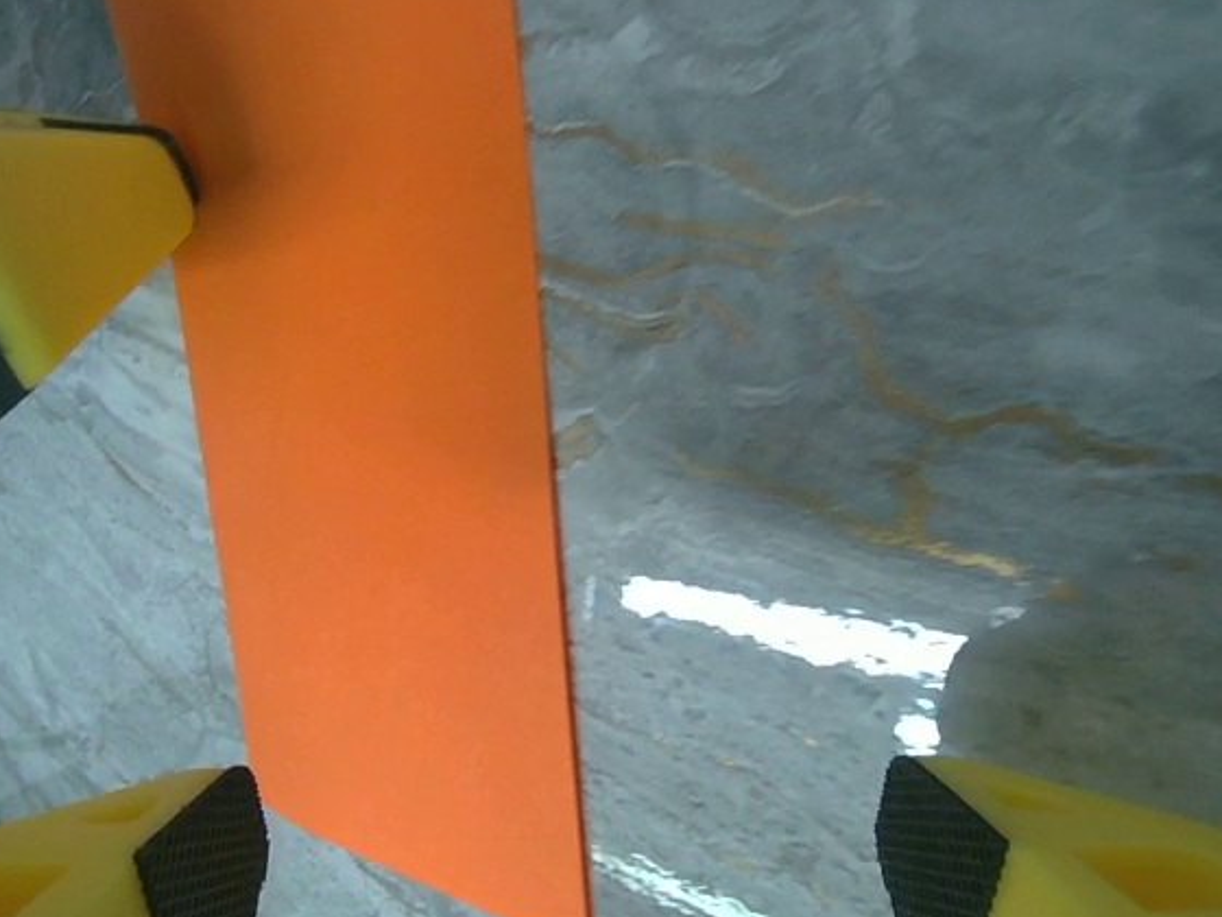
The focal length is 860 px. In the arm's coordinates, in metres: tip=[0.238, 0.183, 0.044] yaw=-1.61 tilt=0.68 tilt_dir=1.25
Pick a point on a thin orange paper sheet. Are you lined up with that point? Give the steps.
Thin orange paper sheet: pixel (337, 94)
Spot straight below the gripper: (717, 679)
Offset right in the image ≈ -0.067 m
Offset up in the image ≈ 0.083 m
Image right, in the arm's axes = (cos(yaw), sin(yaw)) = (cos(-1.61), sin(-1.61)) = (-0.039, -0.999)
Image up, in the arm's axes = (-sin(yaw), cos(yaw)) = (0.999, -0.039)
Move = offset right * image right + offset up * image up = -0.067 * (-0.039, -0.999) + 0.083 * (0.999, -0.039) = (0.086, 0.064) m
Target = tip + move = (0.238, 0.183) + (0.086, 0.064) = (0.324, 0.247) m
Distance to move = sqrt(0.086^2 + 0.064^2) = 0.107 m
Lined up (within 0.02 m)? 0.107 >= 0.02, so no
